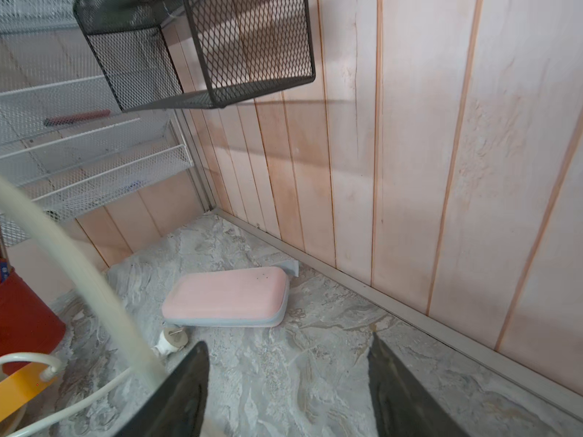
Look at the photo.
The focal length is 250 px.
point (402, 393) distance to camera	68 mm
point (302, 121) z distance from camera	334 mm
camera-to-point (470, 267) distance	252 mm
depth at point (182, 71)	468 mm
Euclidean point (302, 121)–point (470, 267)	254 mm
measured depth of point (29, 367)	263 mm
